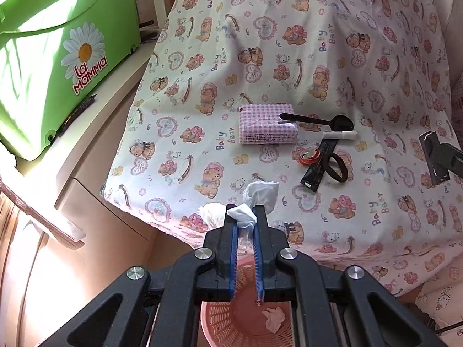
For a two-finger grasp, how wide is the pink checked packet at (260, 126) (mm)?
69 millimeters

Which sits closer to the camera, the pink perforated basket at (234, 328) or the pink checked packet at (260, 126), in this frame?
the pink checked packet

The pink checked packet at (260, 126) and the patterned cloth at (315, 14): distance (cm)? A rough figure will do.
18 centimeters

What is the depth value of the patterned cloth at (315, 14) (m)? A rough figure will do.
0.24 meters

